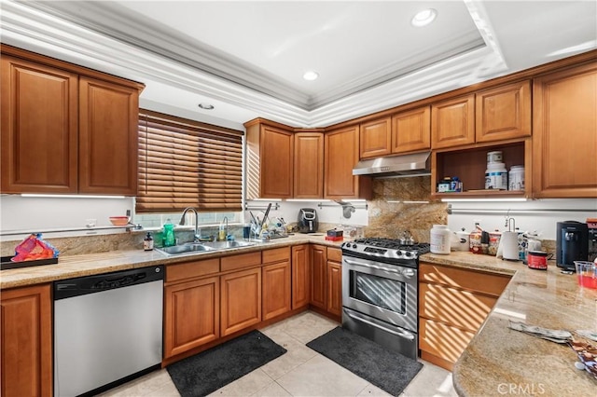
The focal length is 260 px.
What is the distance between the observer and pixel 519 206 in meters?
2.37

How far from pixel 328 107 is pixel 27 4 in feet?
8.40

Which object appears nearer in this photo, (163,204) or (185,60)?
(185,60)

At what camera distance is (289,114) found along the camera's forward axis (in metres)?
3.29

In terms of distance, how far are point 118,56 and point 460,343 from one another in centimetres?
351

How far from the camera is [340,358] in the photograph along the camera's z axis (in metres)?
2.34

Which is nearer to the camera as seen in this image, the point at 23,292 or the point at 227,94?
the point at 23,292

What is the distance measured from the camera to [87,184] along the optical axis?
6.77ft

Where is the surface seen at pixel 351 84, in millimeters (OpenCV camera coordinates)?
(592, -1283, 2945)

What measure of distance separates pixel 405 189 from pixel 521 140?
1.18 meters

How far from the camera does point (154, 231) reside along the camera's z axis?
2.70 meters

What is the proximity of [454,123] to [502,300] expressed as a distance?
5.79 ft

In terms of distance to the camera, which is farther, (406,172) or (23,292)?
(406,172)

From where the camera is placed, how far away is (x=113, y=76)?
7.07 ft

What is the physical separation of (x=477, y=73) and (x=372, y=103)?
3.18ft

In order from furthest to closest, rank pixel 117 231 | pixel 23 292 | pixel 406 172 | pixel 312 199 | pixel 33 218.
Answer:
pixel 312 199, pixel 406 172, pixel 117 231, pixel 33 218, pixel 23 292

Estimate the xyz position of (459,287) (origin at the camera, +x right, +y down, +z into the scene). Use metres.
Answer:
(1.31, 0.72, 2.13)

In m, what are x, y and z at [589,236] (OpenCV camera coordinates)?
(2.03, 0.26, 1.84)

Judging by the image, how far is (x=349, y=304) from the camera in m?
2.83

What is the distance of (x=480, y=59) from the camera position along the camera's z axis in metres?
2.07

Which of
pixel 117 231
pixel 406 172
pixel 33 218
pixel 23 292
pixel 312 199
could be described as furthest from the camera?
pixel 312 199

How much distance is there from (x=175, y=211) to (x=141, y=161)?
0.62 meters

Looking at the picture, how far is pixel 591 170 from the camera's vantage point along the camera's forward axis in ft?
6.03
